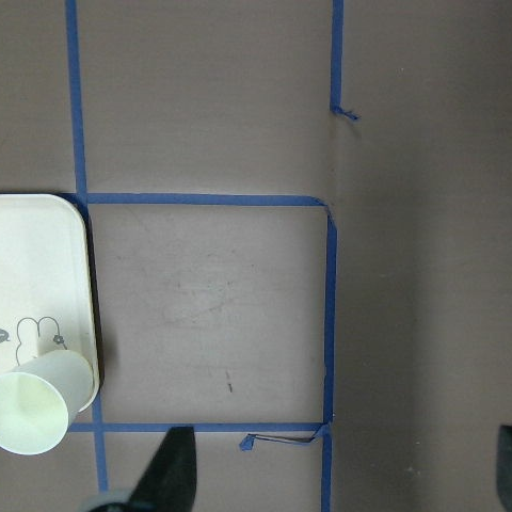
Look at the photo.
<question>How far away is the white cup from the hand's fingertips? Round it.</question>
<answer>44 cm</answer>
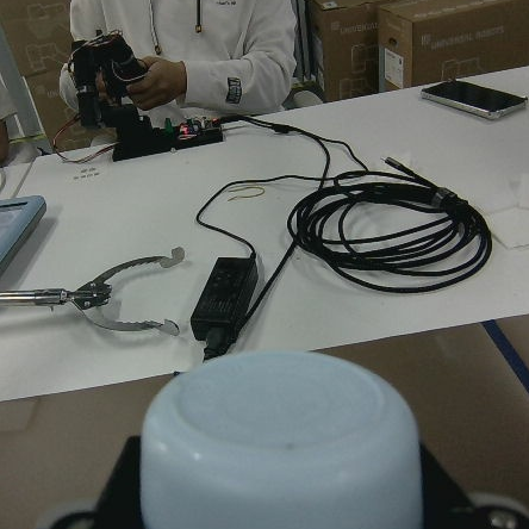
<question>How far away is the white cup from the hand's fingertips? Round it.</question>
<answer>5 cm</answer>
